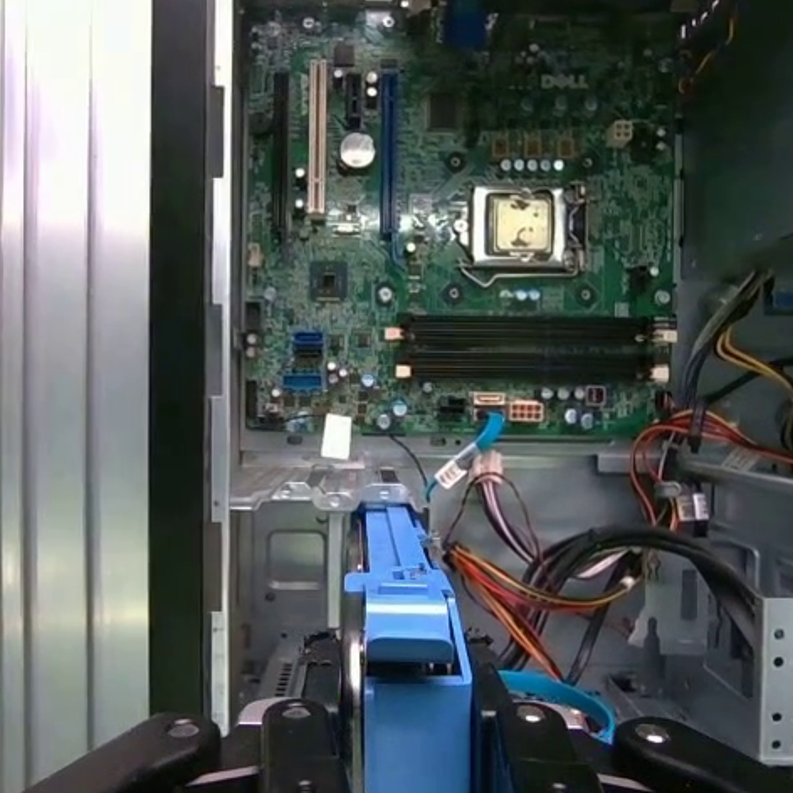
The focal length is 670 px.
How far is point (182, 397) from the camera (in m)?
0.229
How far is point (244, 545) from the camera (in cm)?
40.1
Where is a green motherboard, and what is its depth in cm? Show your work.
Position in the image: (452, 204)
Opposite edges: (248, 223), (673, 227)
Size in the image = sqrt((673 - 248)^2 + (227 - 223)^2) = 425 px
Physical size ≈ 24.5 cm
Depth = focal length * physical size / size in the image = 670 * 24.5 / 425 = 38.6 cm
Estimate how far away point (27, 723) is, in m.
0.410
